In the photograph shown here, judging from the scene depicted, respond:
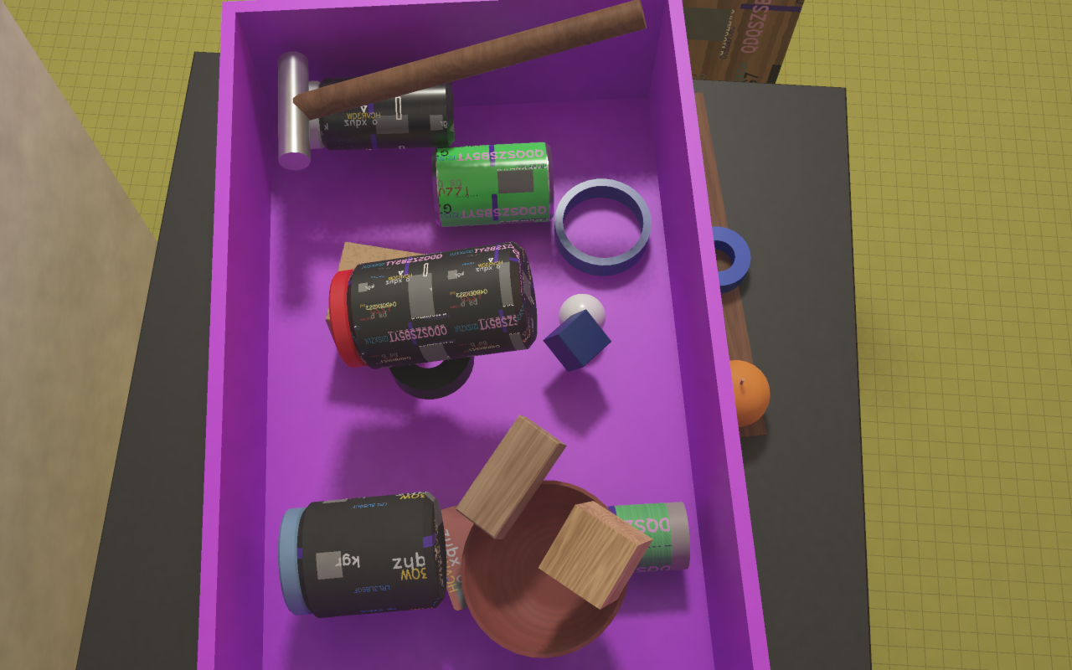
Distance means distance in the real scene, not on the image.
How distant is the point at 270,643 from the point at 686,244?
48.7 cm

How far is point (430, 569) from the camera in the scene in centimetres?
89.5

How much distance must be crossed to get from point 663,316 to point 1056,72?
1212 mm

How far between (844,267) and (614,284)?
0.727 feet

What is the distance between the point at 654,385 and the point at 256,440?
0.357 metres

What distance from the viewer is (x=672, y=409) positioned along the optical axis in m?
1.086

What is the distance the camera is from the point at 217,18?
200.2cm

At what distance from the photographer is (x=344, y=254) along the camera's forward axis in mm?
1058

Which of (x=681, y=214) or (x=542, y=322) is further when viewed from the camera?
(x=542, y=322)

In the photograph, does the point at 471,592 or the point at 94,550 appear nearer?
the point at 471,592

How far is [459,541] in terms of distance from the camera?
99.0 cm

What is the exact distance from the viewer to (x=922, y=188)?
1.900 meters

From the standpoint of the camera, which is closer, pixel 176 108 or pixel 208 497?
pixel 208 497

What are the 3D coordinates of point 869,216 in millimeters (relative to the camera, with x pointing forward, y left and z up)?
(1880, -524, 186)

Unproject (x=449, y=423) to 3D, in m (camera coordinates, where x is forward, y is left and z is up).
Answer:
(1.078, 0.078, -0.079)

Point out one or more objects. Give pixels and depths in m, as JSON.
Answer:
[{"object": "block", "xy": [577, 341], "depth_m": 1.033}, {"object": "jar", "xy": [363, 555], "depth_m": 0.894}]

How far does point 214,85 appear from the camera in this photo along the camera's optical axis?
1.209 metres

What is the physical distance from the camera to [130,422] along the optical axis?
107.8cm
